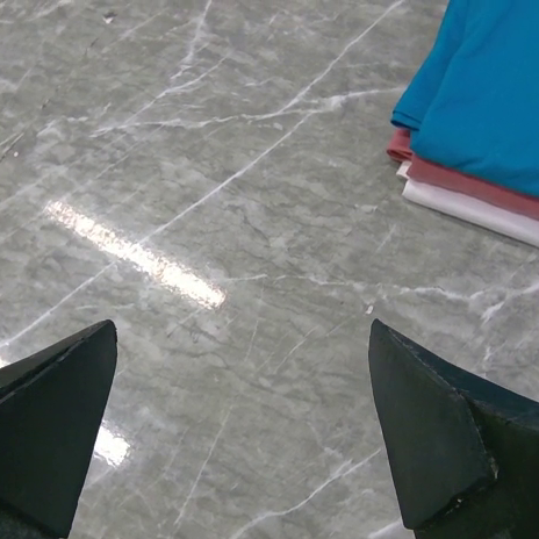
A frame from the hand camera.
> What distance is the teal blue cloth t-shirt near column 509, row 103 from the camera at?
31.1 cm
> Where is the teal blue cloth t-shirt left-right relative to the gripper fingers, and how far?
17.7 cm right
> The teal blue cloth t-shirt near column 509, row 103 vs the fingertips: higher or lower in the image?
higher
